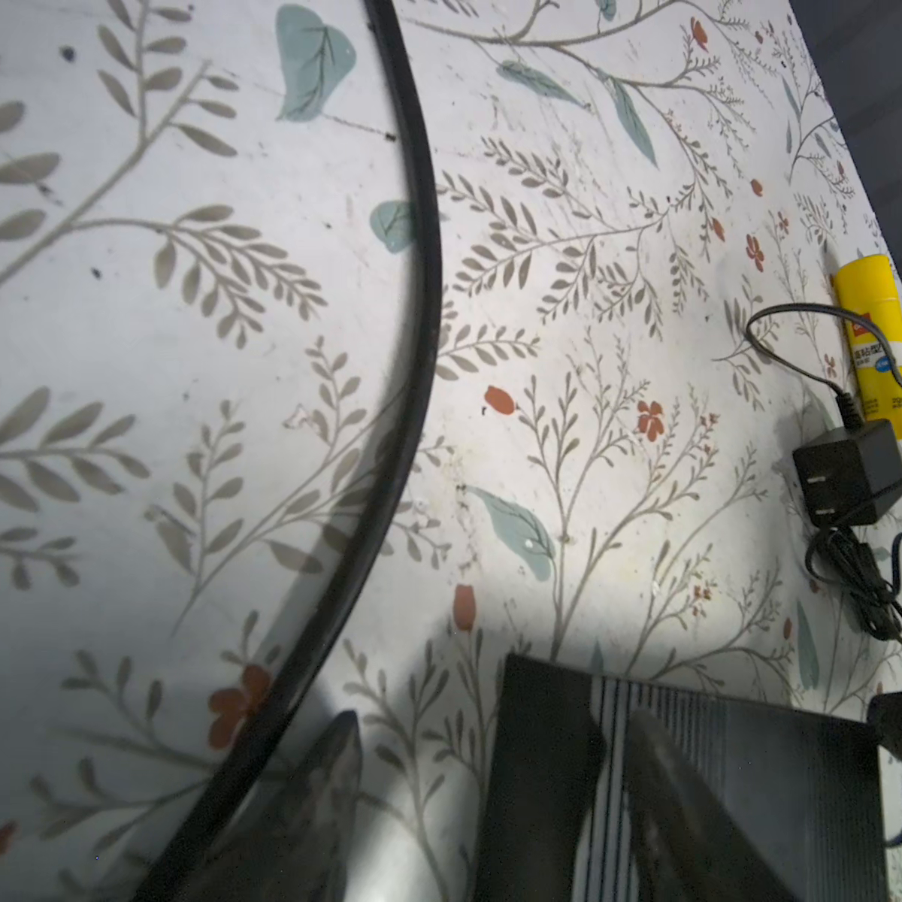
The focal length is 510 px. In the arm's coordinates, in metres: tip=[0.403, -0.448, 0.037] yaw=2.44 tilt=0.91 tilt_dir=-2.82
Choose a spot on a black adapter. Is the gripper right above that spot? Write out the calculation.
Black adapter: pixel (849, 464)
Where the gripper would land: (435, 725)
Gap right in the picture ≈ 0.184 m
Gap up in the picture ≈ 0.075 m
Picture right, in the arm's axes = (cos(yaw), sin(yaw)) = (cos(2.44), sin(2.44)) = (-0.764, 0.645)
Picture up, in the arm's axes = (-sin(yaw), cos(yaw)) = (-0.645, -0.764)
Move = gap right × picture right + gap up × picture up = 0.184 × (-0.764, 0.645) + 0.075 × (-0.645, -0.764) = (-0.189, 0.061) m
New position = tip + move = (0.403, -0.448) + (-0.189, 0.061) = (0.214, -0.387) m
Distance to move = √((-0.189)² + 0.061²) = 0.199 m
Lined up (within 0.02 m)? 0.199 ≥ 0.02, so no
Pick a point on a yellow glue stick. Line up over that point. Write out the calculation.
Yellow glue stick: pixel (864, 279)
Where the gripper would land: (435, 725)
Gap right in the picture ≈ 0.250 m
Gap up in the picture ≈ 0.184 m
Picture right, in the arm's axes = (cos(yaw), sin(yaw)) = (cos(2.44), sin(2.44)) = (-0.764, 0.645)
Picture up, in the arm's axes = (-sin(yaw), cos(yaw)) = (-0.645, -0.764)
Move = gap right × picture right + gap up × picture up = 0.250 × (-0.764, 0.645) + 0.184 × (-0.645, -0.764) = (-0.310, 0.021) m
New position = tip + move = (0.403, -0.448) + (-0.310, 0.021) = (0.093, -0.427) m
Distance to move = √((-0.310)² + 0.021²) = 0.311 m
Lined up before moving (within 0.02 m)? 0.311 ≥ 0.02, so no
